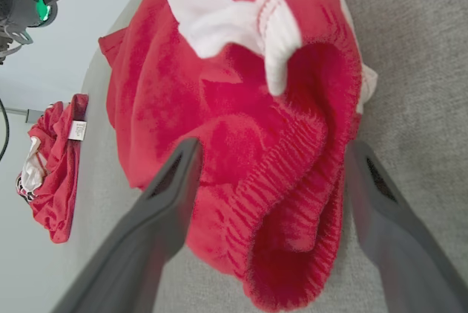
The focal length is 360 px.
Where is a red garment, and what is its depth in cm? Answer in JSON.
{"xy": [53, 203], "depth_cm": 49.7}
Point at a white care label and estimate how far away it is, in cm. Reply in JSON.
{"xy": [79, 125], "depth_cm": 49.8}
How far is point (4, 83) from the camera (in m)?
1.136
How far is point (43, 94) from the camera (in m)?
1.223
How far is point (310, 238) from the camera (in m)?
0.128
